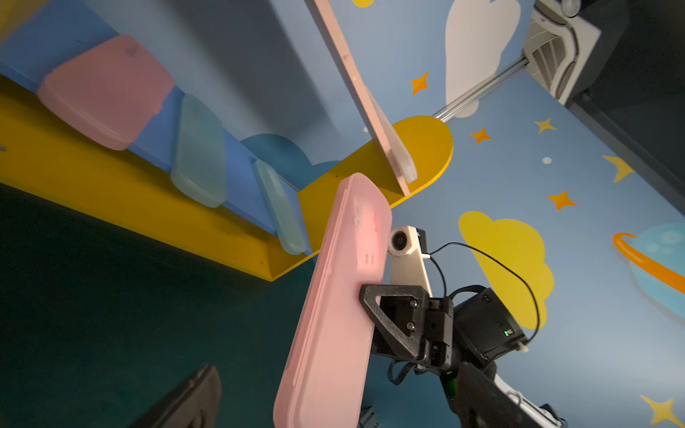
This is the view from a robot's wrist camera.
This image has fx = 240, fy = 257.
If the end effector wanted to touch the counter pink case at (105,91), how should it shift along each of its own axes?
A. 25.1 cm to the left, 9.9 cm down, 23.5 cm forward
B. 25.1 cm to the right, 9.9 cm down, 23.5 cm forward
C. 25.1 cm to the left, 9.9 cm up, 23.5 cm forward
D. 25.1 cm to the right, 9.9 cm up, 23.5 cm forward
C. 25.1 cm to the left, 9.9 cm up, 23.5 cm forward
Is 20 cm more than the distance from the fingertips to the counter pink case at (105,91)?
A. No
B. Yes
A. No
